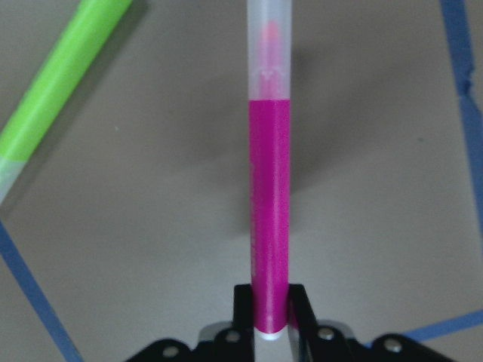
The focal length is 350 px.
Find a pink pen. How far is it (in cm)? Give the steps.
Location: (269, 15)
Edges: (250, 169), (289, 169)
Span in the image = 289 - 250 = 39 px
Physical span: about 1.4 cm
Distance from the camera = focal length * physical span / span in the image = 350 * 1.4 / 39 = 12.6 cm
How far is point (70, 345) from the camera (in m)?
0.202
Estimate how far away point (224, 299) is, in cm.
19.0
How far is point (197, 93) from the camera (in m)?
0.160
